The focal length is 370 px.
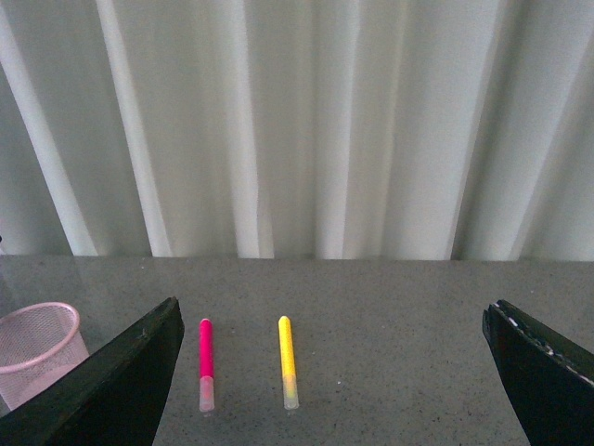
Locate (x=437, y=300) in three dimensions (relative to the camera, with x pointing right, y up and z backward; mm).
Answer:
(210, -109, -551)

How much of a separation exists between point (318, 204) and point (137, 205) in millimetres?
330

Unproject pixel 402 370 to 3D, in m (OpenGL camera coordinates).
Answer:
(0.125, -0.170, -0.439)

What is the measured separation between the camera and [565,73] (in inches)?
19.16

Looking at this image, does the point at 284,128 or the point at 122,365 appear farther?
the point at 284,128

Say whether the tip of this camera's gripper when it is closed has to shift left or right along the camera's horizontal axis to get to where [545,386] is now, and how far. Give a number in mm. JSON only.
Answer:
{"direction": "right", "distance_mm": 45}

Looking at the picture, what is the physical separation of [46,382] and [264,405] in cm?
21.5

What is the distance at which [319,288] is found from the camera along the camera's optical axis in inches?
22.92

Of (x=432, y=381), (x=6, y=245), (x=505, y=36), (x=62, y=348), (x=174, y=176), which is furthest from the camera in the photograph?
(x=6, y=245)

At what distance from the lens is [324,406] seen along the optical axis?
0.40 metres

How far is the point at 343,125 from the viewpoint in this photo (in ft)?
1.77

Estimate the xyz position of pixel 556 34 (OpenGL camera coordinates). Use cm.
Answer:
(33.8, 25.1, -47.8)

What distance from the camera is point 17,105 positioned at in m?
0.56

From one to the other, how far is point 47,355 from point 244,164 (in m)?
0.35

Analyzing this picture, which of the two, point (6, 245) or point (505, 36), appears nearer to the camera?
point (505, 36)

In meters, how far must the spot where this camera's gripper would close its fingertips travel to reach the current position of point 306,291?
0.48

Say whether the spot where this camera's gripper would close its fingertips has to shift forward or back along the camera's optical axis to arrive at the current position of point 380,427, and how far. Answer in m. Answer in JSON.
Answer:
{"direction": "forward", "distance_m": 0.274}

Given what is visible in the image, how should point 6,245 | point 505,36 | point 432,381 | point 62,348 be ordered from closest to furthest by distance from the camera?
point 62,348 < point 432,381 < point 505,36 < point 6,245

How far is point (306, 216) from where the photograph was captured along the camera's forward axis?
2.165 feet

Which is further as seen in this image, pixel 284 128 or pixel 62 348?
pixel 284 128

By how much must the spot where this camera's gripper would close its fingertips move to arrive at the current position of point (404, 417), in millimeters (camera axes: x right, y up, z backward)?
(104, -177, -284)

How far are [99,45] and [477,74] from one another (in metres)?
0.53

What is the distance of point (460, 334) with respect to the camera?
490 millimetres

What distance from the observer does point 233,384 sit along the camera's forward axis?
1.391 feet

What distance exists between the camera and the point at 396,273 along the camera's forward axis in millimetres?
614

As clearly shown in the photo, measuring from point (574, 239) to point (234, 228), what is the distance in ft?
1.96

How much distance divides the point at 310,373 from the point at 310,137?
349 millimetres
